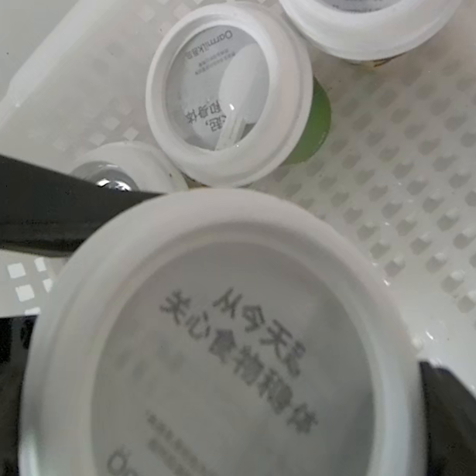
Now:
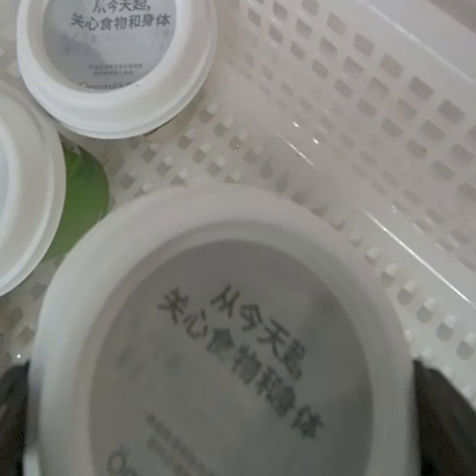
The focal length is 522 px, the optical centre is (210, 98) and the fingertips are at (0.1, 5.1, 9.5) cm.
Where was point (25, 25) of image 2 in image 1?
out of view
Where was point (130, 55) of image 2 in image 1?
out of view
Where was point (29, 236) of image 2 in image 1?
[275, 138]
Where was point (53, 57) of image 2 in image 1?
out of view
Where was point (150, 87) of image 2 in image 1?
[398, 14]
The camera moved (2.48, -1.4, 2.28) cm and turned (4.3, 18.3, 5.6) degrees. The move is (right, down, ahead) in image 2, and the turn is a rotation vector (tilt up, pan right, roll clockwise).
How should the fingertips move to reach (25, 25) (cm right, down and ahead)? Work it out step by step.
In image 1: out of view, so can't triangulate
Depth ≈ 18.2 cm
Right of the camera ≈ -6.5 cm
Down from the camera ≈ -2.4 cm
Offset = (right, down, depth) − fingertips = (-6.5, -2.4, 18.2) − (0.1, 5.1, 9.5) = (-6.6, -7.5, 8.7) cm
Between the fingers? no
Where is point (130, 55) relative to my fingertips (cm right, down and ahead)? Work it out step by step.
In image 1: out of view, so can't triangulate
Depth ≈ 18.2 cm
Right of the camera = (x − centre x) × depth ÷ focal length = (130 − 210) × 18.2 ÷ 522 = -2.8 cm
Down from the camera = (y − centre y) × depth ÷ focal length = (55 − 98) × 18.2 ÷ 522 = -1.5 cm
Offset = (right, down, depth) − fingertips = (-2.8, -1.5, 18.2) − (0.1, 5.1, 9.5) = (-2.9, -6.6, 8.7) cm
Between the fingers? no
